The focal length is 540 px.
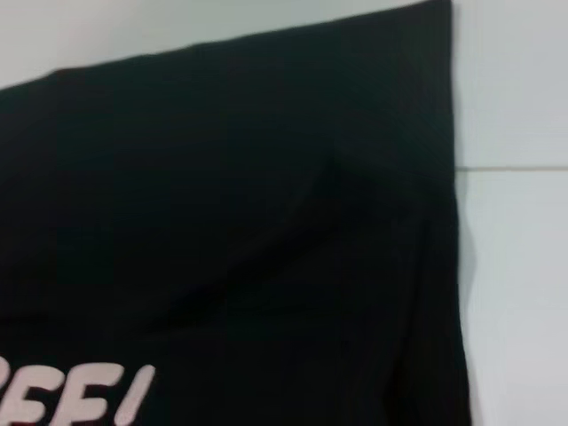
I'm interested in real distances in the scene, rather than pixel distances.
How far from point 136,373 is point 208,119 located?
23.0 centimetres

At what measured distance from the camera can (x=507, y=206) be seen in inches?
12.46

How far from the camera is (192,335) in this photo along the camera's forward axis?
309mm

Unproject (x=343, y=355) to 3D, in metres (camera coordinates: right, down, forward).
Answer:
(0.028, 0.072, 0.276)

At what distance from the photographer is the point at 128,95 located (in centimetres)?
51.7

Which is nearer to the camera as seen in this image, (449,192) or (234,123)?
(449,192)

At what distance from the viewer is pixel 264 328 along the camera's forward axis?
11.84 inches

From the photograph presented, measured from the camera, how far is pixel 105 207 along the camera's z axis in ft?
1.36

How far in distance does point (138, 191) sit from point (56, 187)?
85 mm

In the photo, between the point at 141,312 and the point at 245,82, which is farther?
the point at 245,82

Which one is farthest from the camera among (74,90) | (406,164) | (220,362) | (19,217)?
(74,90)

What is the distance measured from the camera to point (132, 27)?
2.074 ft

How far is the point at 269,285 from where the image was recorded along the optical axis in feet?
1.05

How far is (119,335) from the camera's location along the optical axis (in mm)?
323

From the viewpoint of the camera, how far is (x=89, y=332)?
1.085 feet

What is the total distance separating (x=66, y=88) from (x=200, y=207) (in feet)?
0.89

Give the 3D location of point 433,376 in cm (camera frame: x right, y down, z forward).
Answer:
(6.9, 7.7, 25.8)

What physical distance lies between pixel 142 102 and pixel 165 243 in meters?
0.19

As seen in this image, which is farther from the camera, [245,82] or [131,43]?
[131,43]

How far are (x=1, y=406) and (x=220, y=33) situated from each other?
0.40 metres

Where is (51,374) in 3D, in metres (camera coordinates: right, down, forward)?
(-0.137, 0.093, 0.315)

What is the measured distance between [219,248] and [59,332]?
0.363ft

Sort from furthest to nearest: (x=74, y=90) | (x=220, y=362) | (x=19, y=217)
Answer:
(x=74, y=90), (x=19, y=217), (x=220, y=362)
